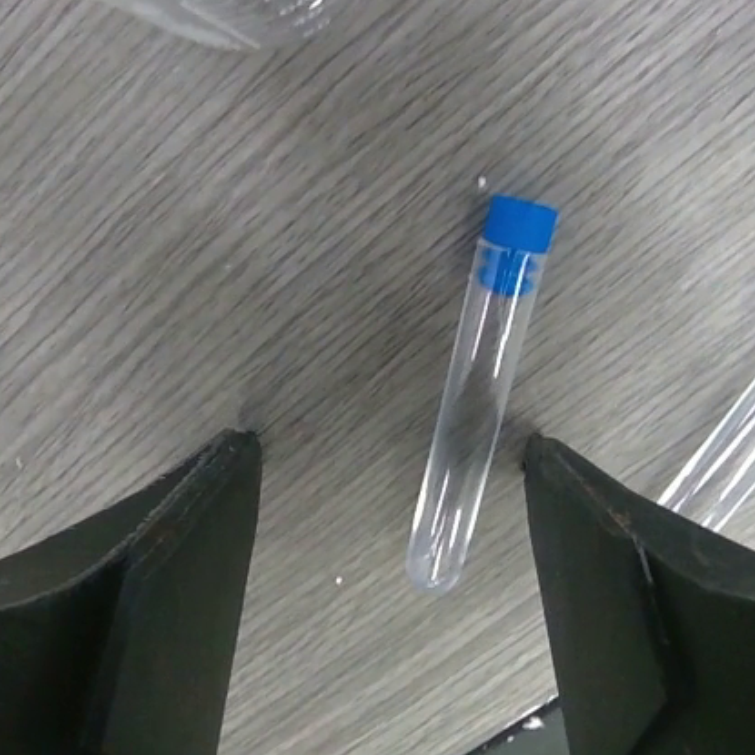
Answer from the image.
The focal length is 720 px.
Q1. To grasp the blue-capped tube at column 517, row 237, what opening width is needed?
A1. 1.3 centimeters

Q2. What's the depth to the blue-capped tube at column 517, row 237?
A2. 12.9 centimeters

